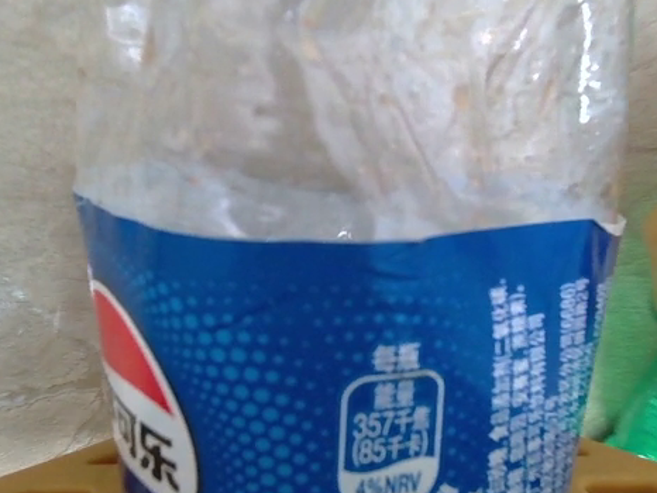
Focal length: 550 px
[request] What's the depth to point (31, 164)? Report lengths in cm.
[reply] 8.9
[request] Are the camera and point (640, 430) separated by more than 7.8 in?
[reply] no
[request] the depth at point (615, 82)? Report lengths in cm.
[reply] 10.9
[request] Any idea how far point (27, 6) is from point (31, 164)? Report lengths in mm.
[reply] 24
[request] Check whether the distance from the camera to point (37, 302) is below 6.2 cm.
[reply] no
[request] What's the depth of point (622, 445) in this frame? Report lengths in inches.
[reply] 5.0
